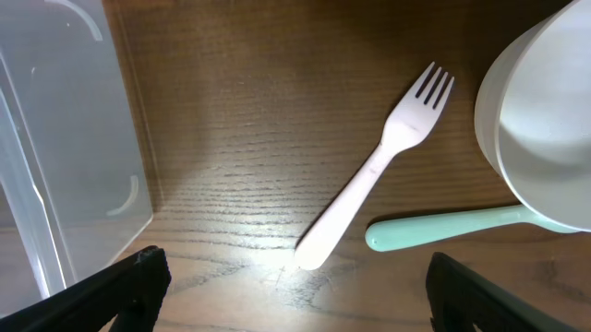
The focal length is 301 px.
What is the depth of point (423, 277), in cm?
21.7
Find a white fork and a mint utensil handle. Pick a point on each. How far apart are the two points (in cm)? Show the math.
White fork: at (375, 170), depth ≈ 19.5 cm
Mint utensil handle: at (443, 229), depth ≈ 20.1 cm
Gap in the image plane ≈ 6.2 cm
Depth gap = 20.1 - 19.5 = 0.6 cm
Distance = √(gap in the image plane² + depth gap²) = √(6.2² + 0.6²) = 6.2 cm
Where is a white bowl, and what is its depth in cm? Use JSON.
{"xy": [541, 120], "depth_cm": 18.1}
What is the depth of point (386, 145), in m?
0.189
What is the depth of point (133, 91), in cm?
19.7
